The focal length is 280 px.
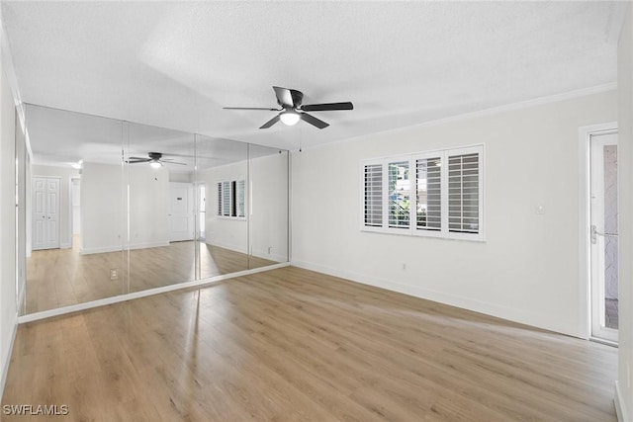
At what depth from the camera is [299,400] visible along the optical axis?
198 cm

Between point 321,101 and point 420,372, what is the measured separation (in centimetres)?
286

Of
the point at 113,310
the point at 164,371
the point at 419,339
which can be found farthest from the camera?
the point at 113,310

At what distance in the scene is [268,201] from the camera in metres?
5.91

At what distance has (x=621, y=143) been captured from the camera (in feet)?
5.90

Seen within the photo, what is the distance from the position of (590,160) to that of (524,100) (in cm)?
92

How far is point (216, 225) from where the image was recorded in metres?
5.26

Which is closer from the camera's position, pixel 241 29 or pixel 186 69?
pixel 241 29

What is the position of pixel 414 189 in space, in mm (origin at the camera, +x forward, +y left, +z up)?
(4234, -1467, 324)

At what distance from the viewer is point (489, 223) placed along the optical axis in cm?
356

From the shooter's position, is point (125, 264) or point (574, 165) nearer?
point (574, 165)

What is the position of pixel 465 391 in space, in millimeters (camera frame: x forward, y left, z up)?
(2082, -1091, -1327)

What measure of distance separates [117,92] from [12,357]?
266 cm

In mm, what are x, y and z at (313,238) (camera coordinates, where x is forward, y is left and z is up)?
(5789, 71, -565)

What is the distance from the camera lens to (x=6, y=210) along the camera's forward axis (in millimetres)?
2391

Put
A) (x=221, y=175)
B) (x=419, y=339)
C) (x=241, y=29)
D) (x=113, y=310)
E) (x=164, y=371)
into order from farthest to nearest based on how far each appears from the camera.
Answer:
(x=221, y=175)
(x=113, y=310)
(x=419, y=339)
(x=164, y=371)
(x=241, y=29)

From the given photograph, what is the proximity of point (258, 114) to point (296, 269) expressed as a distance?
3289mm

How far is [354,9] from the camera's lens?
175 centimetres

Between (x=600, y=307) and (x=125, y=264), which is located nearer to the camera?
(x=600, y=307)

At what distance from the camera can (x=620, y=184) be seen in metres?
1.79

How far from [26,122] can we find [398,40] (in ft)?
13.9

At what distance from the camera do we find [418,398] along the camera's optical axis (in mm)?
2014

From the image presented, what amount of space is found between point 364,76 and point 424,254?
2657mm
